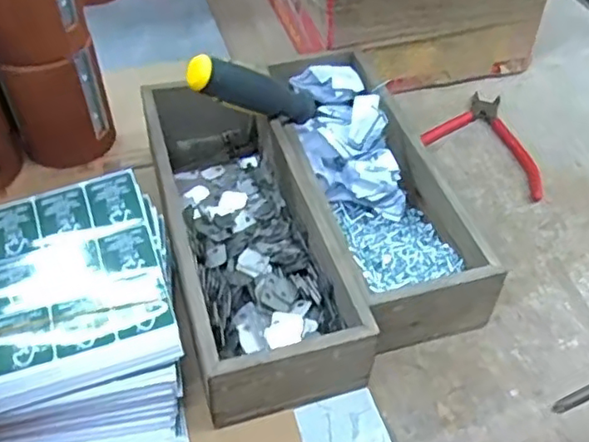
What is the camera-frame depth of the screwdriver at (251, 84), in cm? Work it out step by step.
Opposite edges: (186, 66), (315, 115)
Physical size across the line of sight ≈ 10.4 cm
Size in the image = √((315 − 186)² + (115 − 66)²) = 138 px
Focal length ≈ 620 px
Depth = focal length × physical size ÷ size in the image = 620 × 10.4 ÷ 138 = 46.7 cm
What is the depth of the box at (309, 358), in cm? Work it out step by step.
Opposite edges: (177, 84), (255, 417)
Physical size across the line of sight ≈ 25.7 cm
Size in the image = √((255 − 177)² + (417 − 84)²) = 342 px
Depth = focal length × physical size ÷ size in the image = 620 × 25.7 ÷ 342 = 46.6 cm
